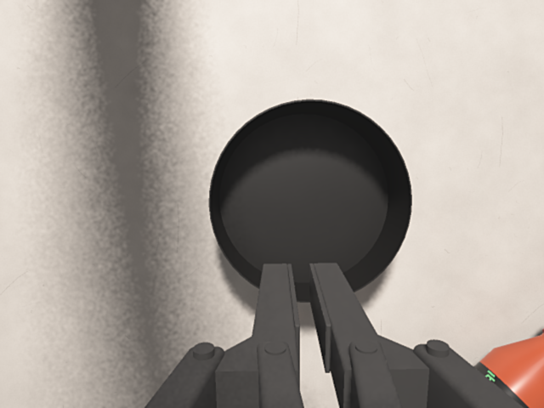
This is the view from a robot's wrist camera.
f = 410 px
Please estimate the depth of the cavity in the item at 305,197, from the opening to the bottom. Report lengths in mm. 47
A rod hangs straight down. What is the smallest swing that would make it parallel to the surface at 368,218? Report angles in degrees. 90
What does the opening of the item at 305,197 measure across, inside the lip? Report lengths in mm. 139
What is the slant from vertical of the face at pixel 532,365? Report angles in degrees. 40
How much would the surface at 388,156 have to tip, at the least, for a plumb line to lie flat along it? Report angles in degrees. 2
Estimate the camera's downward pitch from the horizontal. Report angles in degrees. 87
